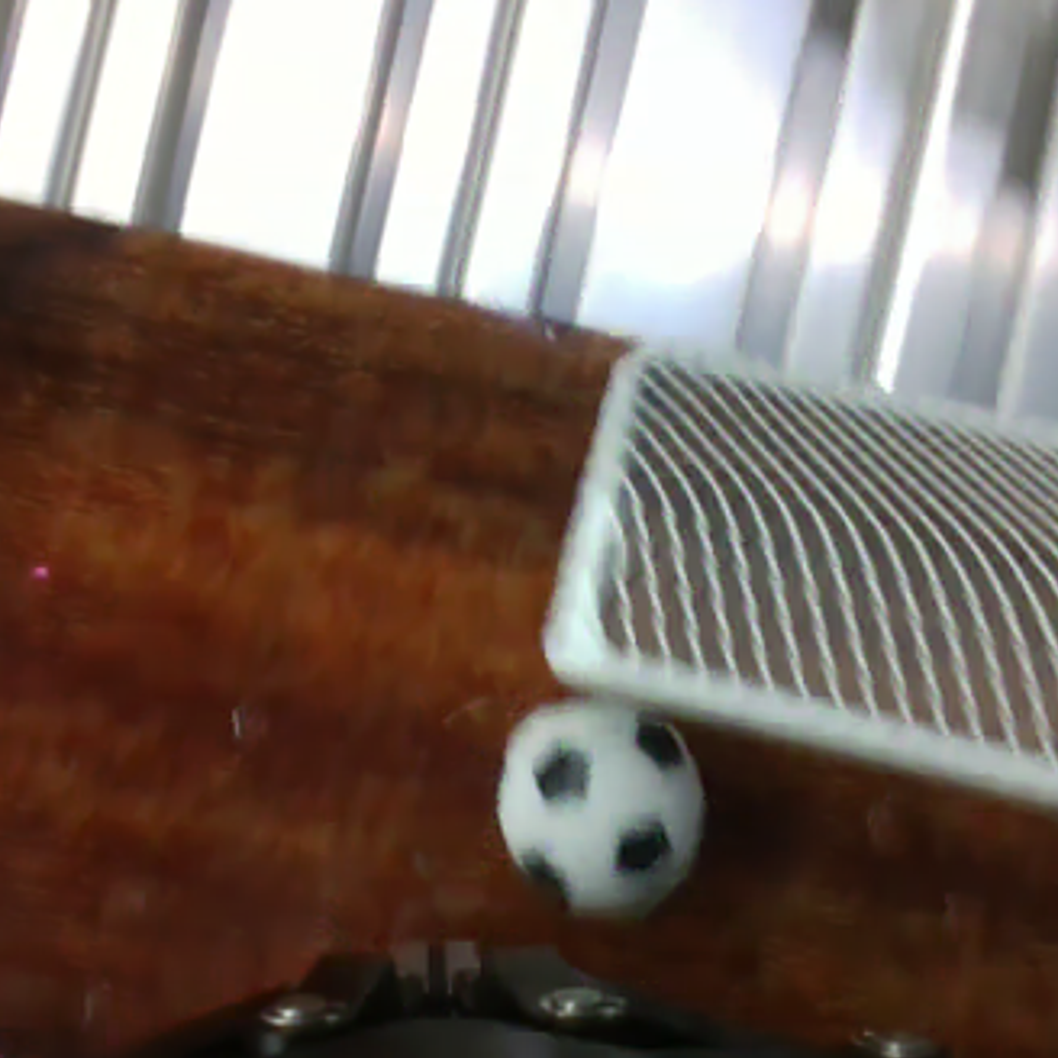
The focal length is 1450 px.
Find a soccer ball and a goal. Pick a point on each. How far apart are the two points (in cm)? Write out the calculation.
Soccer ball: pixel (601, 804), depth ≈ 24.1 cm
Goal: pixel (972, 614), depth ≈ 26.4 cm
Difference across the image ≈ 7.6 cm
Depth difference = 26.4 − 24.1 = 2.3 cm
Total distance = √(difference across the image² + depth difference²) = √(7.6² + 2.3²) = 7.9 cm
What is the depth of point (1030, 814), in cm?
26.6
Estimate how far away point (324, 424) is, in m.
0.281
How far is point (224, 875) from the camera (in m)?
0.278
